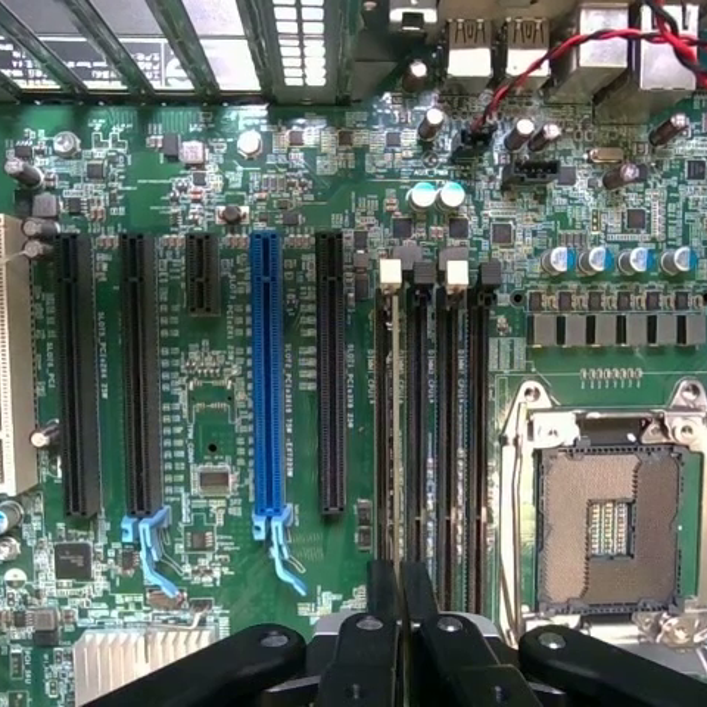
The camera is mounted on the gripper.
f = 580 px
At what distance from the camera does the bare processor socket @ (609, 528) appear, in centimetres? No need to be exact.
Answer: 20 centimetres.
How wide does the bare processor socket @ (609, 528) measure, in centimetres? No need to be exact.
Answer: 5 centimetres.
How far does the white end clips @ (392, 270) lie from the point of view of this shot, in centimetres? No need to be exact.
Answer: 18 centimetres.
